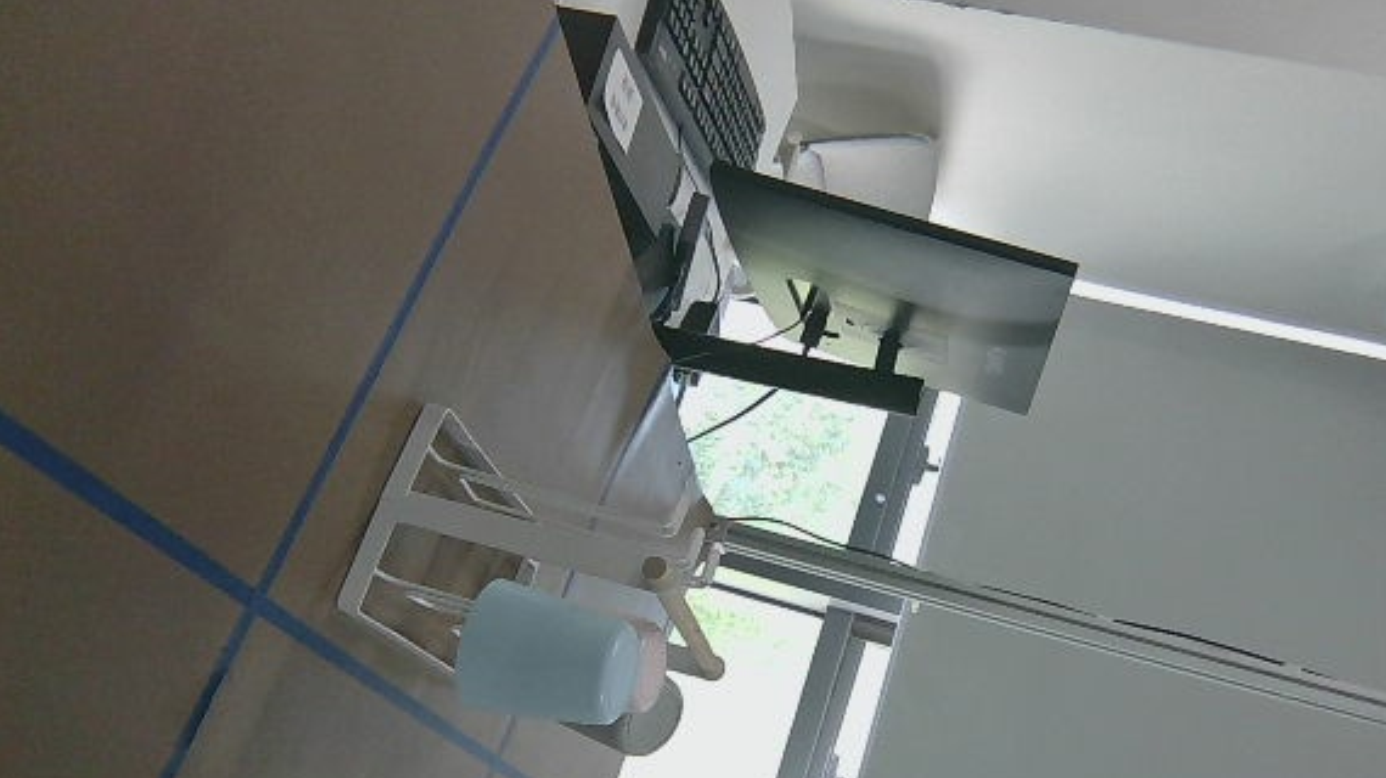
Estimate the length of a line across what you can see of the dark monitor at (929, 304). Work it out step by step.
Actual size ≈ 31.1 cm
Edge pixels: (735, 249), (1051, 339)
Size in pixels = √((1051 - 735)² + (339 - 249)²) = 329 px
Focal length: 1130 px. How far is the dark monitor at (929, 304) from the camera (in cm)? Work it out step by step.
Distance = focal length · actual size / size in pixels = 1130 · 31.1 / 329 = 106.8 cm
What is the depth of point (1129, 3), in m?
2.075
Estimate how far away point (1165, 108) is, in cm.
220.2
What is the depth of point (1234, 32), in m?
2.029
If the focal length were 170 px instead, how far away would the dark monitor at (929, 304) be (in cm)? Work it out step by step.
Distance = focal length · actual size / size in pixels = 170 · 31.1 / 329 = 16.1 cm
